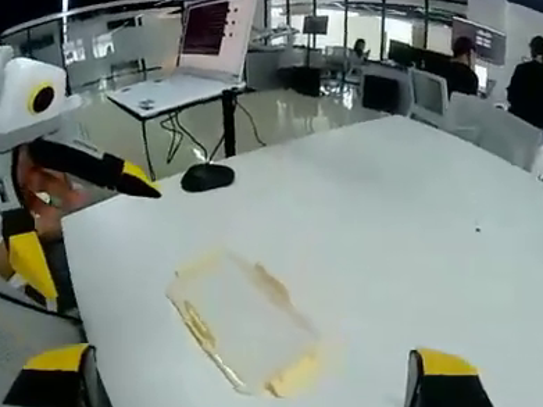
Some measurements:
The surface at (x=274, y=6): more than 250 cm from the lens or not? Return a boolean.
True
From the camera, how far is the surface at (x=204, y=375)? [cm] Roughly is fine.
Around 24 cm.
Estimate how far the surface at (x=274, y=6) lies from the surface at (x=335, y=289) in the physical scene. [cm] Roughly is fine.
Around 609 cm.
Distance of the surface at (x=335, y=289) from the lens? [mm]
Around 340 mm.
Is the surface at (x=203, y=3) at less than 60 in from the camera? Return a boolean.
True
